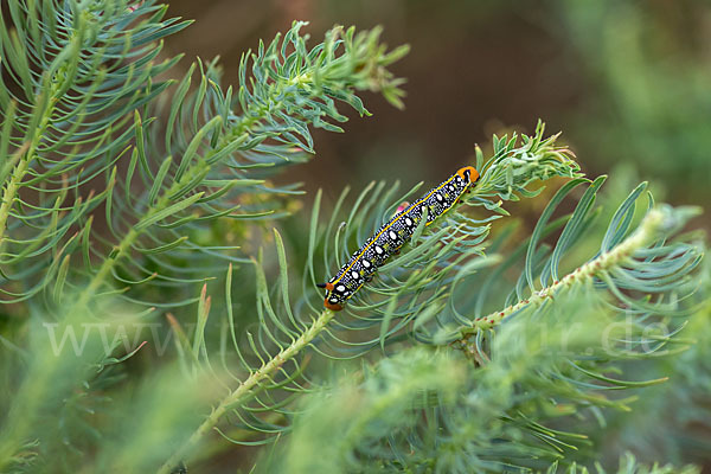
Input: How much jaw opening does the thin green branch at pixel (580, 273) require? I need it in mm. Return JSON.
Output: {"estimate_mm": 4}
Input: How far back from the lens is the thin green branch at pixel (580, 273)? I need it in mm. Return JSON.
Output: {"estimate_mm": 250}
